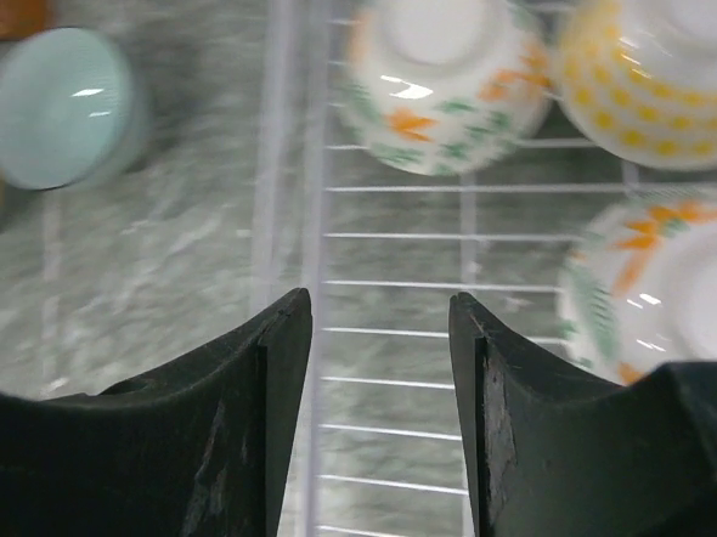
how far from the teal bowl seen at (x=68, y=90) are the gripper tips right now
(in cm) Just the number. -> 33.0
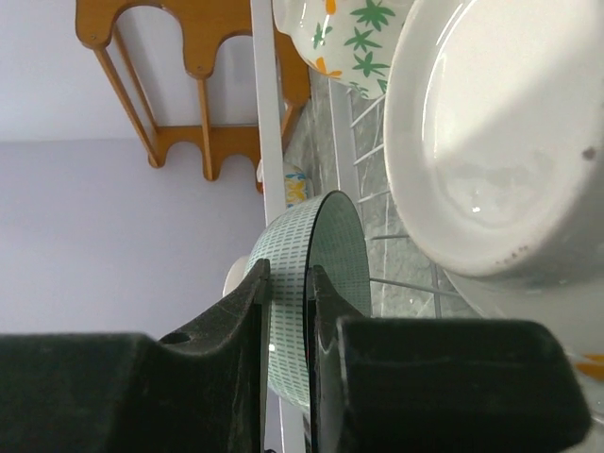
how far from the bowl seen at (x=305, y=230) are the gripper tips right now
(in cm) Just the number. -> 1.4
